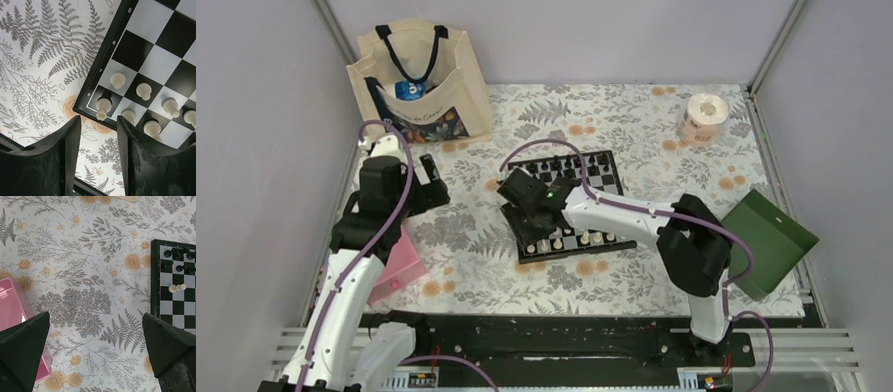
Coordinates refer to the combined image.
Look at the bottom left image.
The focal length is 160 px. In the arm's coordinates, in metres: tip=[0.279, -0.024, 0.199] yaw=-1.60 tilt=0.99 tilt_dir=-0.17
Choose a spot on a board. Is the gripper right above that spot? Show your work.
Board: at (154, 277)
Going straight down, the gripper lands at: (76, 314)
Gap right in the image ≈ 0.174 m
Gap up in the image ≈ 0.084 m
Image right, in the arm's axes = (cos(yaw), sin(yaw)) = (cos(-1.60), sin(-1.60)) = (-0.029, -1.000)
Image up, in the arm's axes = (-sin(yaw), cos(yaw)) = (1.000, -0.029)
Move = gap right × image right + gap up × image up = 0.174 × (-0.029, -1.000) + 0.084 × (1.000, -0.029) = (0.079, -0.176) m
Target = tip + move = (0.279, -0.024) + (0.079, -0.176) = (0.358, -0.200) m
Distance to move = √(0.079² + (-0.176)²) = 0.193 m
Lined up (within 0.02 m)? 0.193 ≥ 0.02, so no
